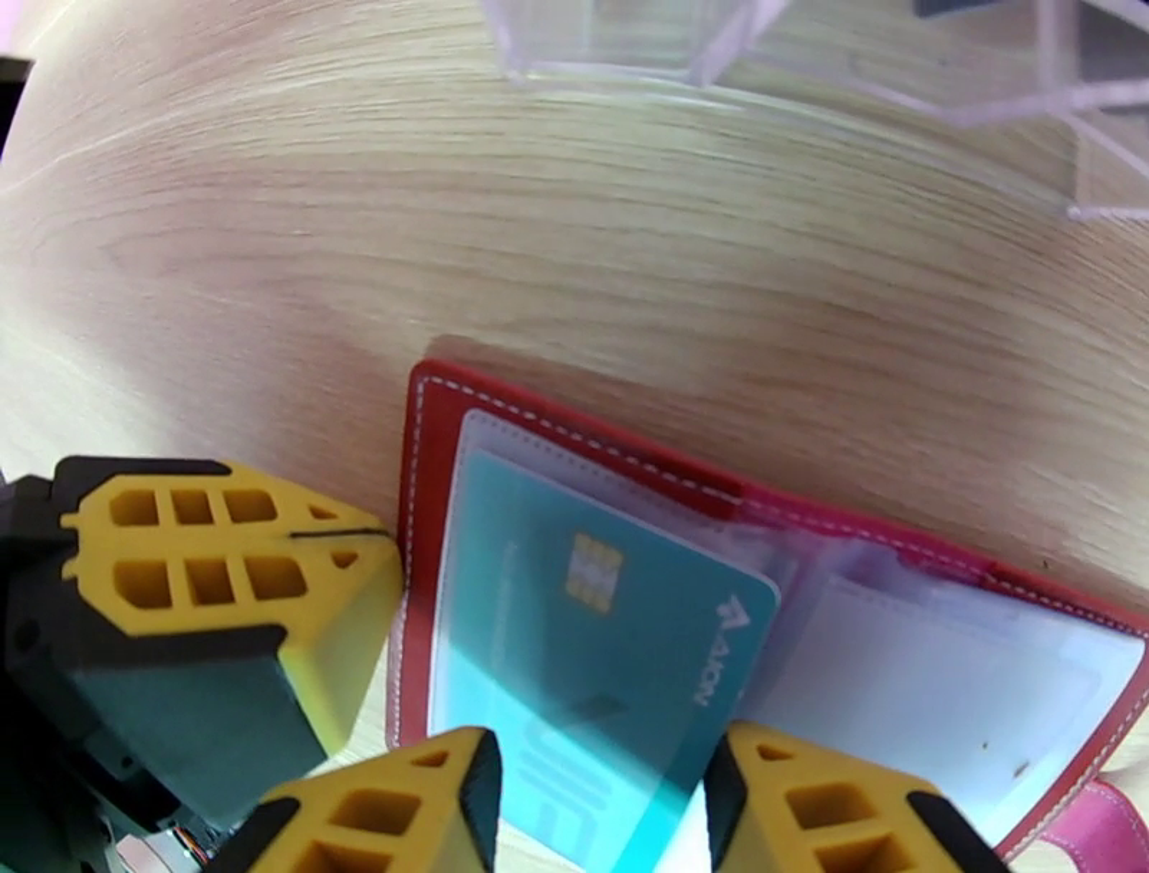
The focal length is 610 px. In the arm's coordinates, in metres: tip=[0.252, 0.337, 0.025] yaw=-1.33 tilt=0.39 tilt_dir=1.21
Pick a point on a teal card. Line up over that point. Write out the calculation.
Teal card: pixel (603, 632)
Spot straight below the gripper: (612, 738)
Offset right in the picture ≈ -0.002 m
Offset up in the picture ≈ 0.020 m
Picture right, in the arm's axes = (cos(yaw), sin(yaw)) = (cos(-1.33), sin(-1.33)) = (0.238, -0.971)
Picture up, in the arm's axes = (-sin(yaw), cos(yaw)) = (0.971, 0.238)
Move = offset right · picture right + offset up · picture up = -0.002 · (0.238, -0.971) + 0.020 · (0.971, 0.238) = (0.019, 0.007) m
Goal = tip + move = (0.252, 0.337) + (0.019, 0.007) = (0.271, 0.344) m
Length of the move = √(0.019² + 0.007²) = 0.02025 m
Lined up before the move (within 0.02 m)? 0.02025 ≥ 0.02, so no
